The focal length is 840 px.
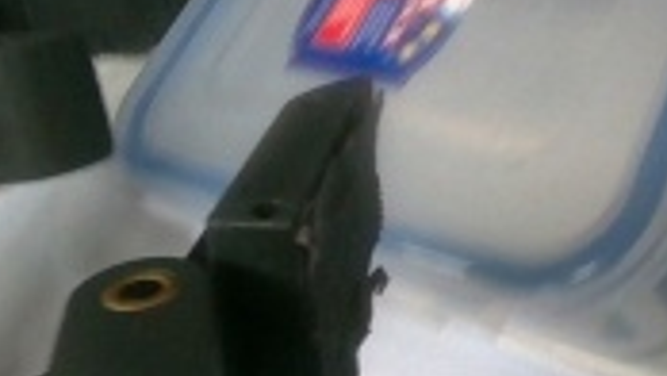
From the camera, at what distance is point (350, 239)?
0.086 m

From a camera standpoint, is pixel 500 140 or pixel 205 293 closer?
pixel 205 293

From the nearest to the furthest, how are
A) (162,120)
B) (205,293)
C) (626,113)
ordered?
(205,293), (626,113), (162,120)

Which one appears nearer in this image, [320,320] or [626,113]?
[320,320]

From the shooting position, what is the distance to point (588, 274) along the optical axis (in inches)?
4.12

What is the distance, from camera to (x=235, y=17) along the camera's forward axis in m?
0.181

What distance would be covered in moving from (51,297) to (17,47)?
0.157 metres

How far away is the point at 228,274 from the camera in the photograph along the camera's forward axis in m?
0.074

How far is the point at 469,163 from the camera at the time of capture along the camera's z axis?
0.123m

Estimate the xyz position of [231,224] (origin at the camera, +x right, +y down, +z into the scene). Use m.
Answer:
(-0.008, 0.003, 0.072)

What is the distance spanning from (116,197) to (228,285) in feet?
0.727

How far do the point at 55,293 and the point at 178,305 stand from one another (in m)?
0.225

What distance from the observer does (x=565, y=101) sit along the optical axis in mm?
118

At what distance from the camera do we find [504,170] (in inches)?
4.70

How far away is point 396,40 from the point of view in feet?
0.475

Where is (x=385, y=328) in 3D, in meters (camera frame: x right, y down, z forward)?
(0.013, 0.033, 0.201)

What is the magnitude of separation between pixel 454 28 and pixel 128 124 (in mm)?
77

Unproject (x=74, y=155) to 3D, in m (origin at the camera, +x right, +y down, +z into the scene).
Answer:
(-0.042, -0.006, 0.150)

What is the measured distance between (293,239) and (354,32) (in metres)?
0.088

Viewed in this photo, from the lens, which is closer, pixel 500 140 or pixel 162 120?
pixel 500 140

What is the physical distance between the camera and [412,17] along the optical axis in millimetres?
146

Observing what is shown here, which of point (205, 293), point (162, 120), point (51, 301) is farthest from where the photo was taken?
point (51, 301)

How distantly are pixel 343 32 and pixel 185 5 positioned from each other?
0.206ft
